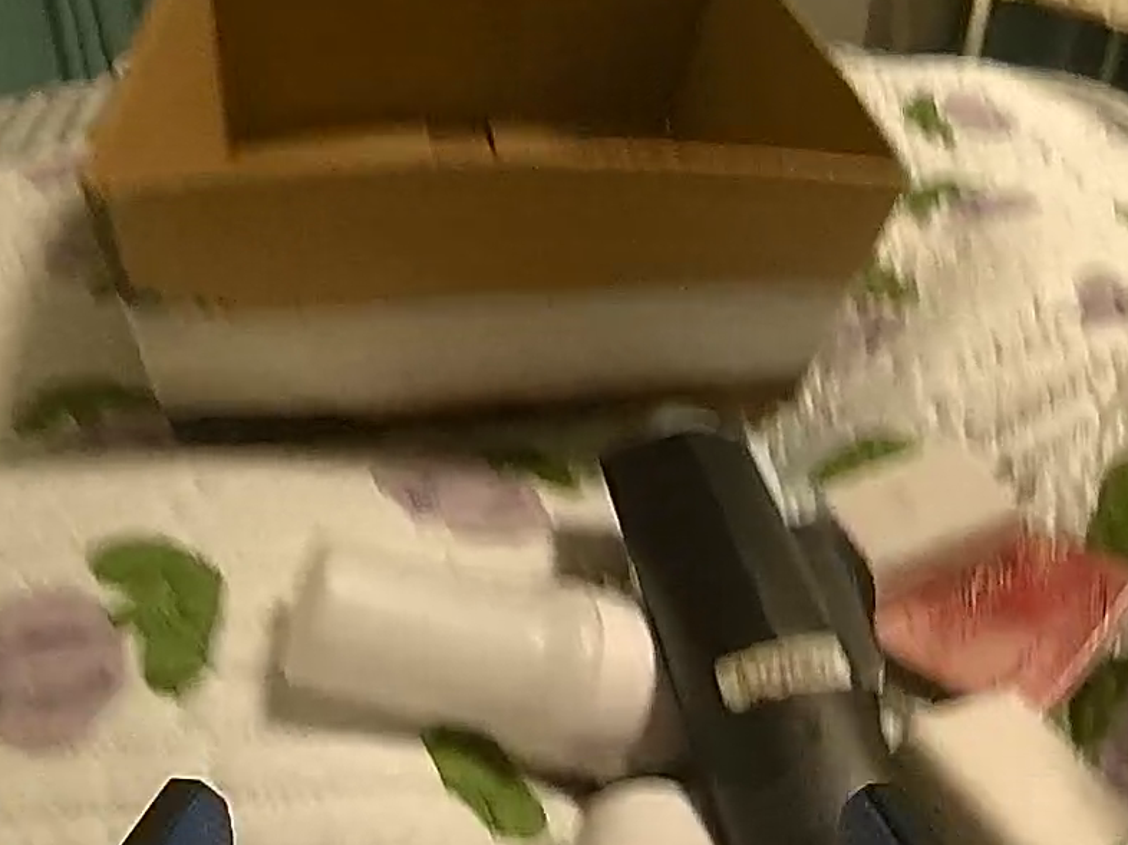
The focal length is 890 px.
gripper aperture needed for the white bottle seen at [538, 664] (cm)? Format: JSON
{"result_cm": 3.2}
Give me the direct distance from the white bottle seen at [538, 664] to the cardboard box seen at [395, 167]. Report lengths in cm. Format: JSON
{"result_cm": 11.5}
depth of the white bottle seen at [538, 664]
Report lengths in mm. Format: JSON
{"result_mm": 183}
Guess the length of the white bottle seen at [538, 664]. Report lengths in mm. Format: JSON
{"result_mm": 83}
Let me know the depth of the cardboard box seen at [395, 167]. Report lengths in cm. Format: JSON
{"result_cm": 18.5}
